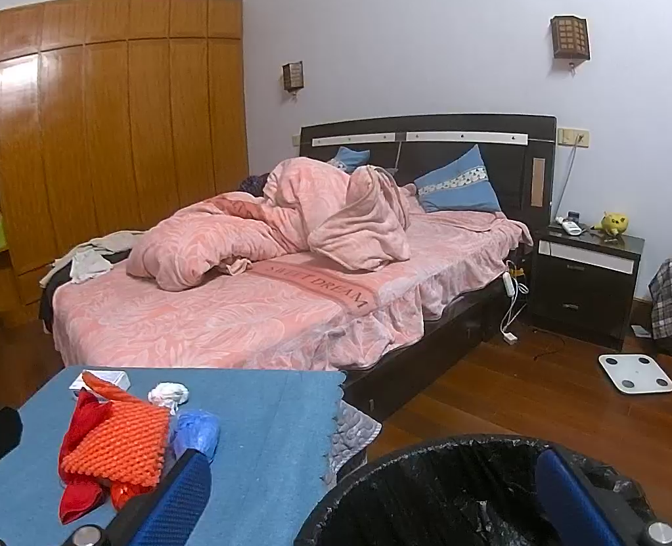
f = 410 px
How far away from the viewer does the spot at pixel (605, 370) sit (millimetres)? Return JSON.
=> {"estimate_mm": 1338}
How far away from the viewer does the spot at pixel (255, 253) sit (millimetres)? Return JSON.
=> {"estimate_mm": 1407}
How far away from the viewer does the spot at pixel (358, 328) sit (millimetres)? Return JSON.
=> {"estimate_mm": 1089}
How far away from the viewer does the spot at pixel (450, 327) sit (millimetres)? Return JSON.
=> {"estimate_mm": 1413}
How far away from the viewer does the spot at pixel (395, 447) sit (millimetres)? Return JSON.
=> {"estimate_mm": 1108}
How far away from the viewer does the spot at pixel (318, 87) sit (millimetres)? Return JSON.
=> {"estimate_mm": 2946}
